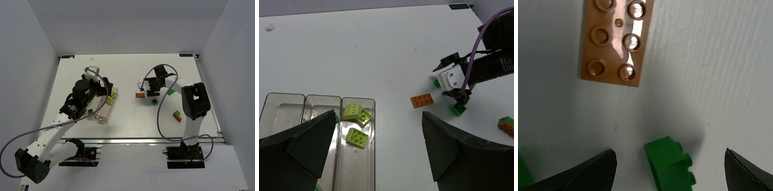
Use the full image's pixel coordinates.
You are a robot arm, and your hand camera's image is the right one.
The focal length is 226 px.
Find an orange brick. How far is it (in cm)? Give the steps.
Position in the image: (617, 35)
Opposite edges: (583, 26), (648, 35)
Size in the image = sqrt((648 - 583)^2 + (35 - 26)^2) = 66 px
Actual size: about 3.3 cm
Depth = focal length * actual size / size in the image = 226 * 3.3 / 66 = 11.3 cm
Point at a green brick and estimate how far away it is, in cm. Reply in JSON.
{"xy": [672, 185], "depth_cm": 13.8}
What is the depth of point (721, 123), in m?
0.176
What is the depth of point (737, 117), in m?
0.180
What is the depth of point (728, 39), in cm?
14.9
